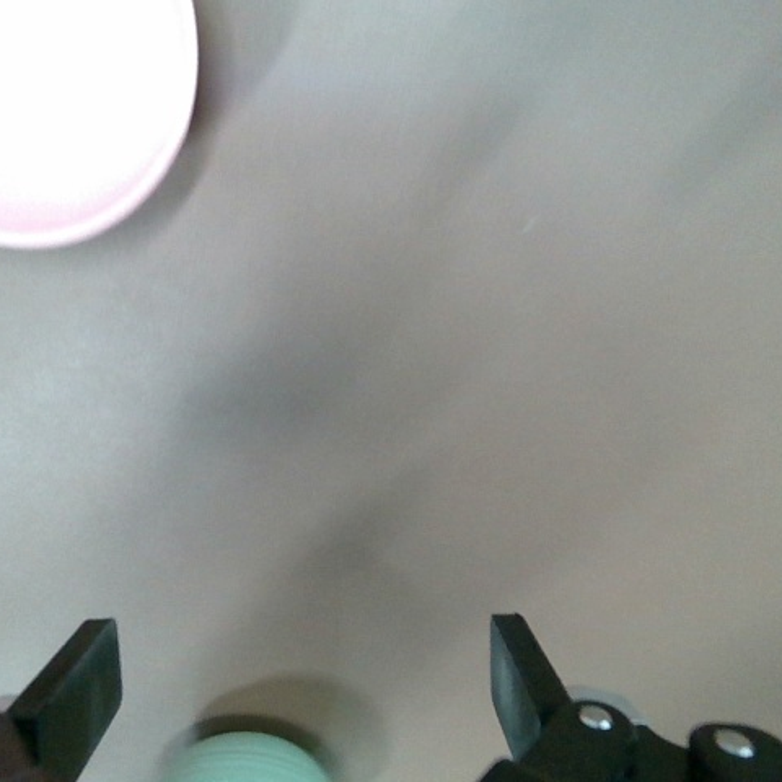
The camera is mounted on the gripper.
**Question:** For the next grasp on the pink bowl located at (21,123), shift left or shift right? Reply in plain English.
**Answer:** The lateral correction needed for the pink bowl located at (21,123) is to the left.

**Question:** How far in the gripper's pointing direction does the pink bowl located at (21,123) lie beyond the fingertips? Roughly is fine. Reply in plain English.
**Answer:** Measured along the approach axis, the fingertips are short of the pink bowl located at (21,123) by 10 centimetres.

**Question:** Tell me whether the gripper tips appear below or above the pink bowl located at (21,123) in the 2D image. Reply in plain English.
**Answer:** The gripper tips appear below the pink bowl located at (21,123) in the 2D image.

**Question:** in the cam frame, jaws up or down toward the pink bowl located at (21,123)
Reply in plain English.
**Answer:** To be aimed dead at the pink bowl located at (21,123), I should move in my camera view up.

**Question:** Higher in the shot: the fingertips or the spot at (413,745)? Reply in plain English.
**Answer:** The fingertips are higher in the shot.

